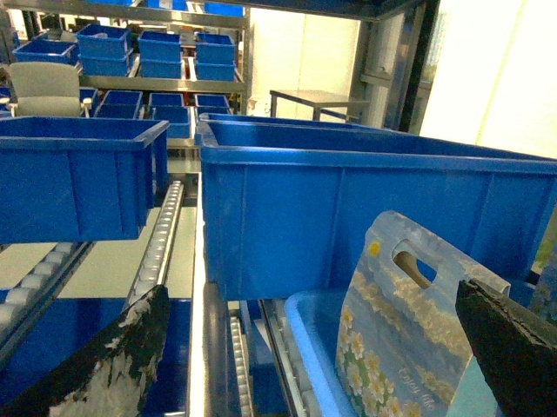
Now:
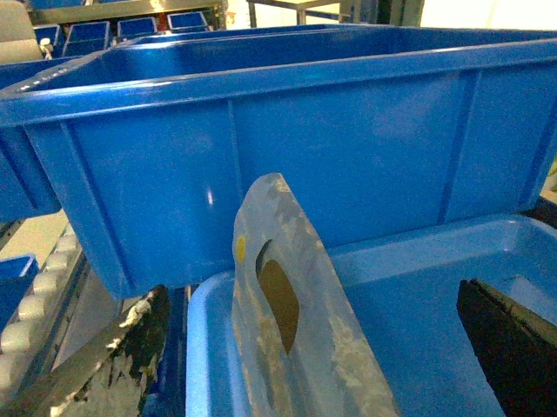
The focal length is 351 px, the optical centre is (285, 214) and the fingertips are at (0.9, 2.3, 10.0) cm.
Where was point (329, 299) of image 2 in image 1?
[458, 257]
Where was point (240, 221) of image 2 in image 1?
[372, 234]
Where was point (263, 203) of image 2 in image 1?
[392, 223]
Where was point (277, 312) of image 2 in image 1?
[410, 275]
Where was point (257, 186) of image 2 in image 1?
[383, 216]
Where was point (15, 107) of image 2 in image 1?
[225, 153]
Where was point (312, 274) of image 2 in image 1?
[440, 249]
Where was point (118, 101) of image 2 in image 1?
[283, 159]
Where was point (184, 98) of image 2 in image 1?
[321, 163]
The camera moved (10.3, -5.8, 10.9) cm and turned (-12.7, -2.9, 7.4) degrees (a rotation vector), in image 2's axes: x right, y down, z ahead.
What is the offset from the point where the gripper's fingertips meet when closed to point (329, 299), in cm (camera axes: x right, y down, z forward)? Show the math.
Same point in image 1: (458, 257)
Lens distortion: small
Corrected for the turn = (458, 257) rotated by (12.7, 2.9, -7.4) degrees = (481, 155)
Parallax in x = 481 − 329 = 152 px
Pixels from centre = 481 − 285 = 196 px
Depth = (focal length × move right − pixels from centre × move ahead) / parallax = (351 × 10.3 − 196 × 10.9) / 152 = (3615.3 − 2136.4) / 152 = 1478.9 / 152 = 9.7 cm
Right of the camera = (x − centre x) × depth / focal length = (329 − 285) × 9.7 / 351 = 1.2 cm
Down from the camera = (y − centre y) × depth / focal length = (299 − 214) × 9.7 / 351 = 2.3 cm
From the fingertips = (right, down, depth) − fingertips = (1.2, 2.3, 9.7) − (0.9, 2.3, 10.0) = (0.3, 0.0, -0.3) cm
Between the fingers? yes
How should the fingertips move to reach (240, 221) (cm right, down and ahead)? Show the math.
Same point in image 1: (372, 234)
Lens distortion: small
Corrected for the turn = (372, 234) rotated by (12.7, 2.9, -7.4) degrees = (389, 143)
Parallax in x = 389 − 240 = 149 px
Pixels from centre = 389 − 285 = 104 px
Depth = (focal length × move right − pixels from centre × move ahead) / parallax = (351 × 10.3 − 104 × 10.9) / 149 = (3615.3 − 1133.6) / 149 = 2481.7 / 149 = 16.7 cm
Right of the camera = (x − centre x) × depth / focal length = (240 − 285) × 16.7 / 351 = -2.1 cm
Down from the camera = (y − centre y) × depth / focal length = (221 − 214) × 16.7 / 351 = 0.3 cm
From the fingertips = (right, down, depth) − fingertips = (-2.1, 0.3, 16.7) − (0.9, 2.3, 10.0) = (-3.0, -2.0, 6.7) cm
Between the fingers? no
